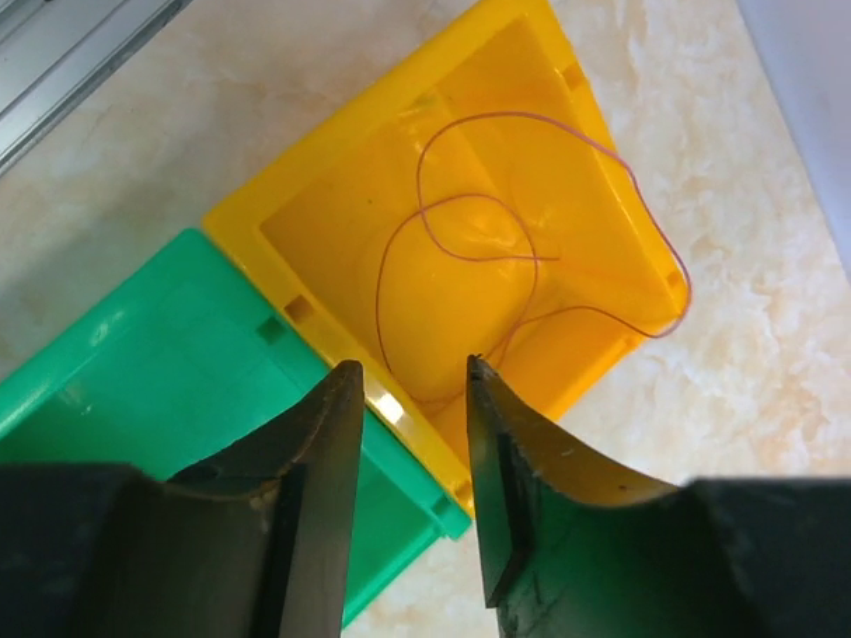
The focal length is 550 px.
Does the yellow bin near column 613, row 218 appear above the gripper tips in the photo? Yes.
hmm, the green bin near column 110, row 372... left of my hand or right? Left.
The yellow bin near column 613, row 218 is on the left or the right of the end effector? Right.
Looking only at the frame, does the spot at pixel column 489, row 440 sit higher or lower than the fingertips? Lower.
